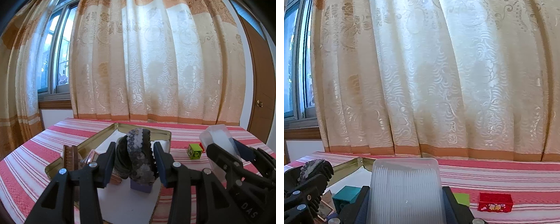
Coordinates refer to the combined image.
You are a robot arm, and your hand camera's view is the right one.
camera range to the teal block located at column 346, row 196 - 183mm
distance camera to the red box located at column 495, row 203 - 228mm
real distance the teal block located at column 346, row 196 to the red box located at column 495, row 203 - 236mm
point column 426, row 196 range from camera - 101mm
